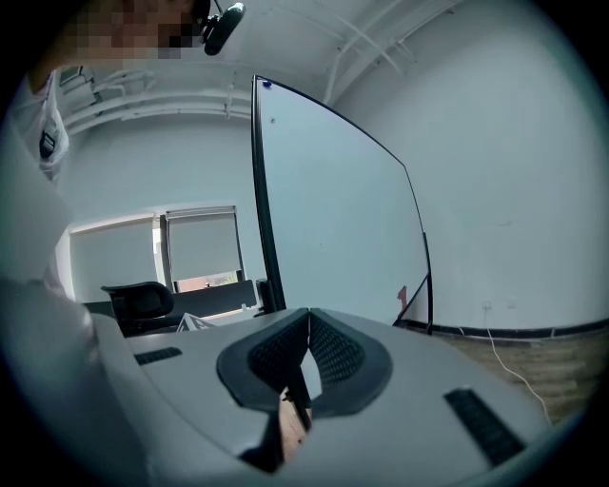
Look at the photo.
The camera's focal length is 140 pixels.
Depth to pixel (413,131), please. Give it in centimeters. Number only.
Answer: 103.2
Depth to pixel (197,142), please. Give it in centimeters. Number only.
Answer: 118.3
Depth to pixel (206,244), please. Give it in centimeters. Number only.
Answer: 127.6
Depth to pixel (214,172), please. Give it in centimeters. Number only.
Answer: 128.5
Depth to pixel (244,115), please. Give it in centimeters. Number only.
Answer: 123.4
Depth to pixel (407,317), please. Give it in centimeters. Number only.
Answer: 143.8
